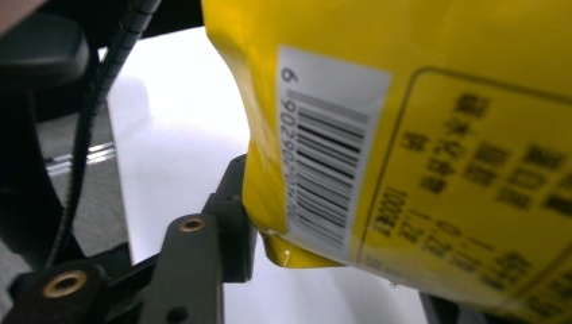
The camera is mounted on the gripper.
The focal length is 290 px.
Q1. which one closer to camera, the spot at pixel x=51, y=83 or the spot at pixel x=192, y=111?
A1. the spot at pixel x=51, y=83

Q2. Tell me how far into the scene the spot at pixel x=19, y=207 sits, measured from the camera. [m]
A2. 0.268 metres

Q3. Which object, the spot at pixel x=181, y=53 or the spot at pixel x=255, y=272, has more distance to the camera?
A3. the spot at pixel x=181, y=53

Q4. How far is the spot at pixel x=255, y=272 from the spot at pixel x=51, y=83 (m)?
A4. 0.173 metres

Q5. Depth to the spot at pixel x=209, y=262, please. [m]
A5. 0.065 metres

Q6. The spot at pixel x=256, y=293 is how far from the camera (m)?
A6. 0.160 metres

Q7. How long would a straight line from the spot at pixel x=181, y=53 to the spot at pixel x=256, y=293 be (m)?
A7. 0.268 metres

